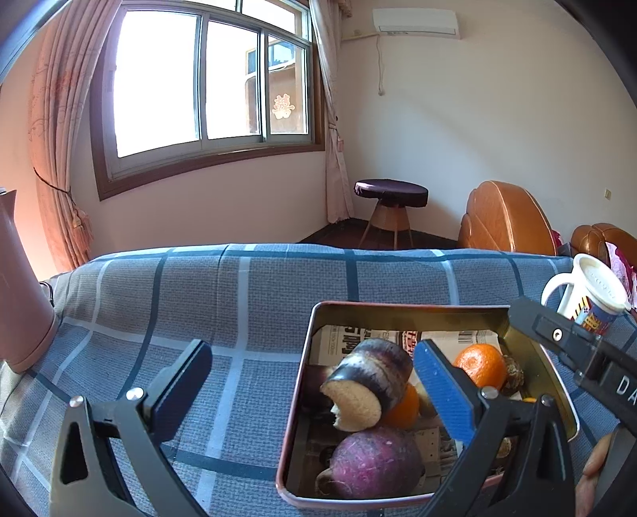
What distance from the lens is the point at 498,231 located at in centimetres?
91.6

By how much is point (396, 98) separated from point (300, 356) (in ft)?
7.887

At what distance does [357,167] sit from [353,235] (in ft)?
2.335

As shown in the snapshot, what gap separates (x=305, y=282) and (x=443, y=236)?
2352 mm

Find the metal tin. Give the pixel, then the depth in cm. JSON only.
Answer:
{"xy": [303, 382], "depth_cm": 14.0}

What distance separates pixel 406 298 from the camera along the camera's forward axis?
0.717 feet

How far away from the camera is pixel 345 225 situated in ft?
7.974

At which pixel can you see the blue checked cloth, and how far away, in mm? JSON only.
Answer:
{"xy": [223, 302], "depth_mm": 226}

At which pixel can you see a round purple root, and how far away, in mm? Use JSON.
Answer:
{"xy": [374, 465], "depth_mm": 82}

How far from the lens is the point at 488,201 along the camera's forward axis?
1075 millimetres

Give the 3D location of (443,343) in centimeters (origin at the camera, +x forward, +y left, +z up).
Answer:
(19.8, -12.4, -6.7)

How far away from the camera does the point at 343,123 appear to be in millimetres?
2074

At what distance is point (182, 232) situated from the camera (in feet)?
3.628

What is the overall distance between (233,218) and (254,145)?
0.522 m

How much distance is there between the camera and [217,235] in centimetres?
131.8

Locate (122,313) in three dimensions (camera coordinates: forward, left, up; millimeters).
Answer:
(218, 219, -48)

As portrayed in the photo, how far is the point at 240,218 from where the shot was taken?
1435 mm

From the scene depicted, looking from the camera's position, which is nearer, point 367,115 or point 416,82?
point 416,82

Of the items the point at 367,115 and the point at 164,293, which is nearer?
the point at 164,293
